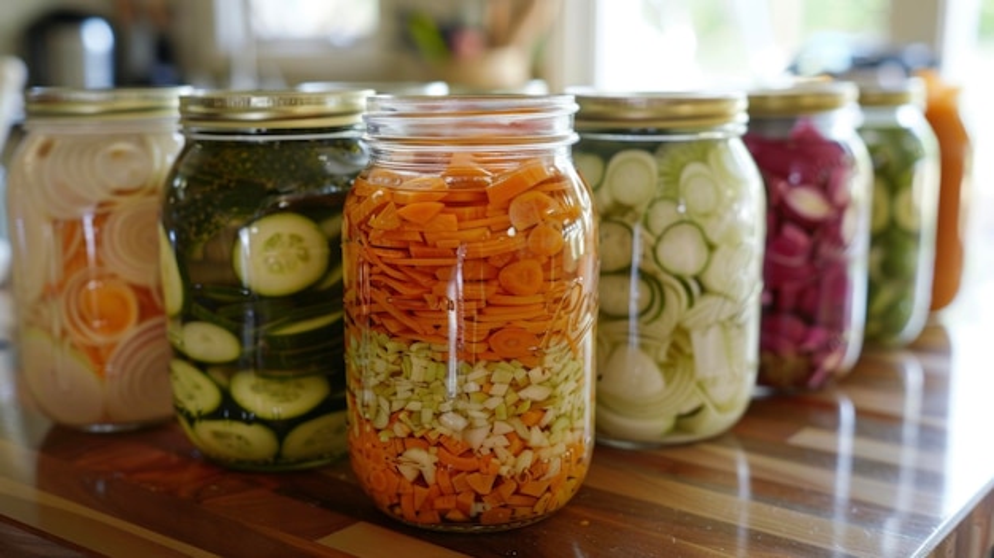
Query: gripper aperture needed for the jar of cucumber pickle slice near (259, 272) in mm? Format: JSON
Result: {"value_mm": 79}
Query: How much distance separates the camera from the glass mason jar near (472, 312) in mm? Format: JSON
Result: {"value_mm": 671}
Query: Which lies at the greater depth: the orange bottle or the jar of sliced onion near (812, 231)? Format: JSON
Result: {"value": "orange bottle"}
